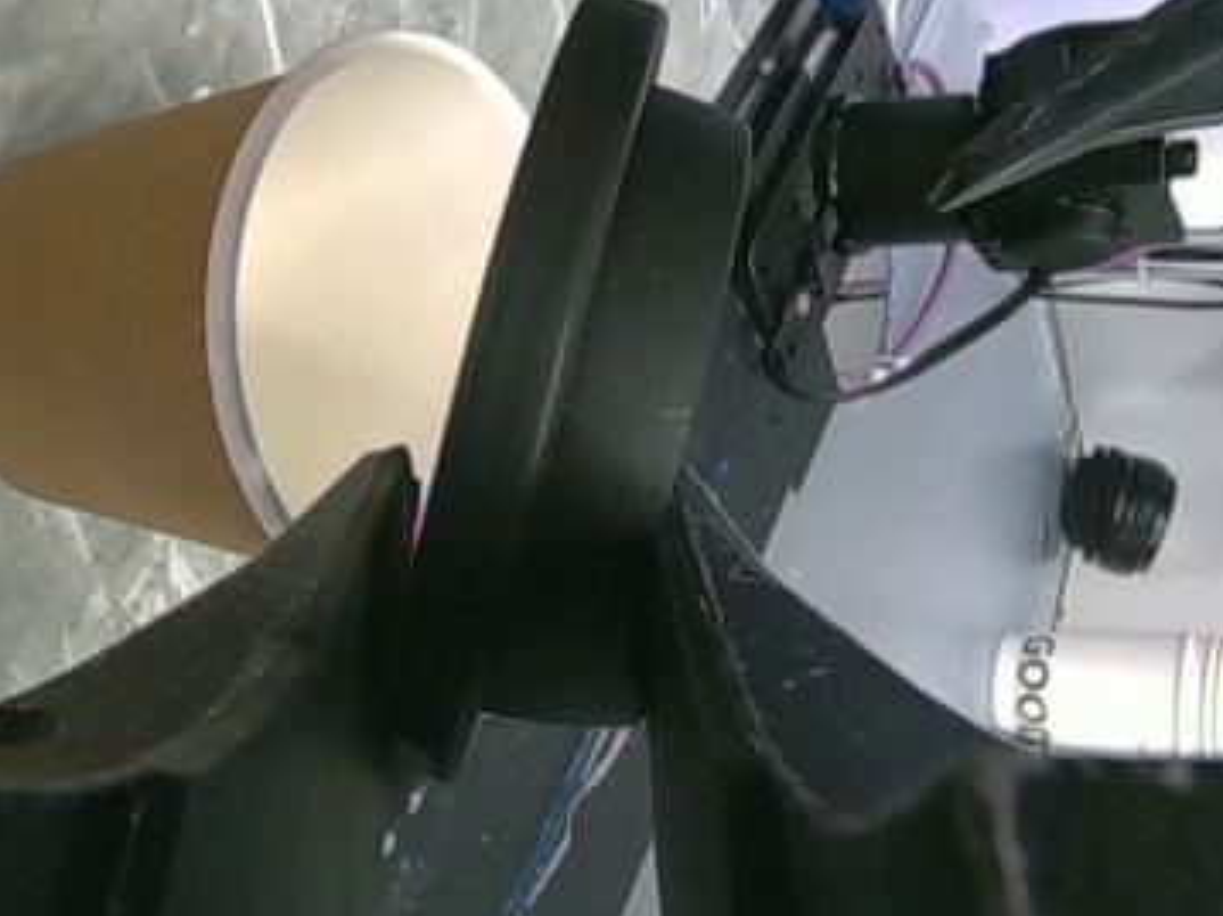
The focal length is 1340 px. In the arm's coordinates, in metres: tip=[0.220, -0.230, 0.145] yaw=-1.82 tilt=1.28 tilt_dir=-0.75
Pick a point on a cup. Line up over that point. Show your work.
Cup: pixel (114, 336)
Where the gripper would land: (220, 485)
Gap right in the image: about -0.002 m
Gap up in the image: about 0.021 m
Image right, in the arm's axes = (cos(yaw), sin(yaw)) = (cos(-1.82), sin(-1.82)) = (-0.247, -0.969)
Image up, in the arm's axes = (-sin(yaw), cos(yaw)) = (0.969, -0.247)
Move = gap right * image right + gap up * image up = -0.002 * (-0.247, -0.969) + 0.021 * (0.969, -0.247) = (0.021, -0.003) m
New position = tip + move = (0.220, -0.230) + (0.021, -0.003) = (0.241, -0.233) m
Length of the move = sqrt(0.021^2 + (-0.003)^2) = 0.021 m
Lined up to begin with (within 0.02 m)? 0.021 >= 0.02, so no
